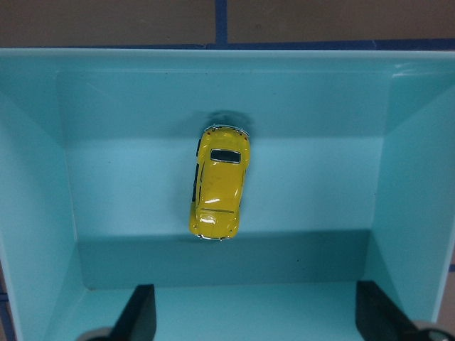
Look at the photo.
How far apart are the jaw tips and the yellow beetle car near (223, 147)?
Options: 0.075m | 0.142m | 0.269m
0.142m
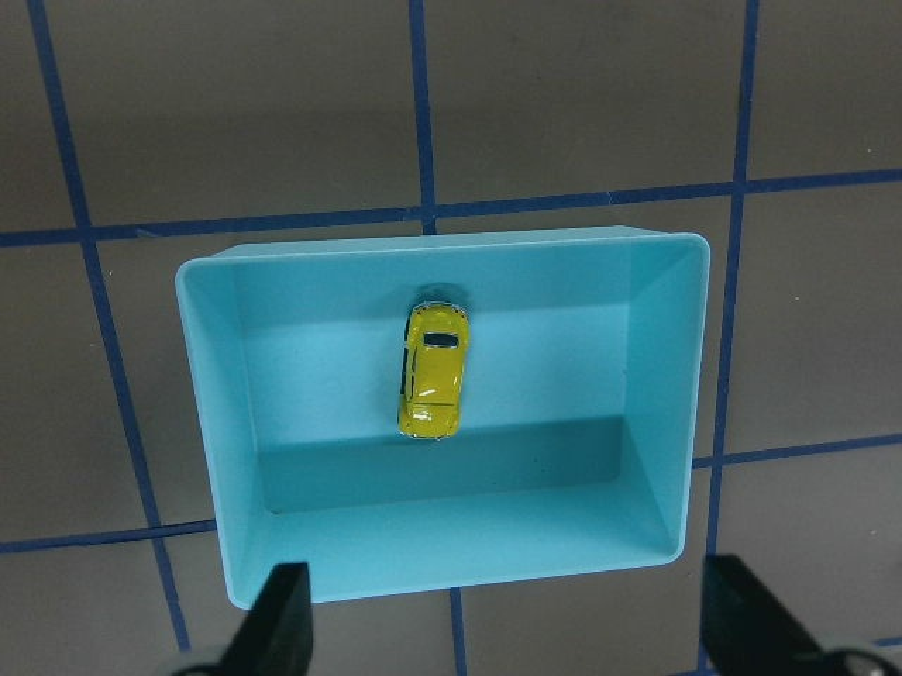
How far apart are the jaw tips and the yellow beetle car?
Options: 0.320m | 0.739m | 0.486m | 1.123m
0.320m
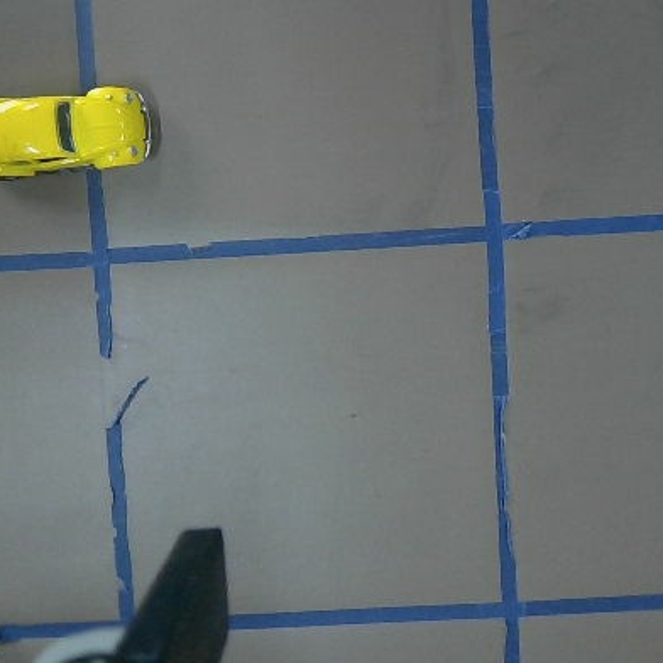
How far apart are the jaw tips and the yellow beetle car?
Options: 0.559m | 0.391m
0.391m
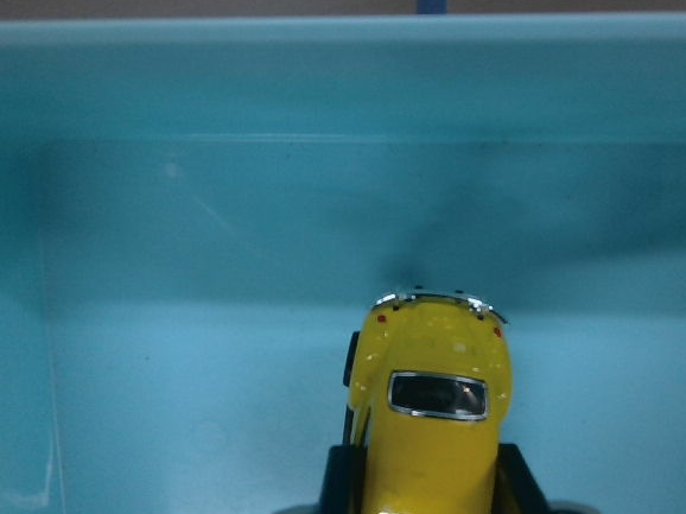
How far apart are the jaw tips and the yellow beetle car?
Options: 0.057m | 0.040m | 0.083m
0.040m
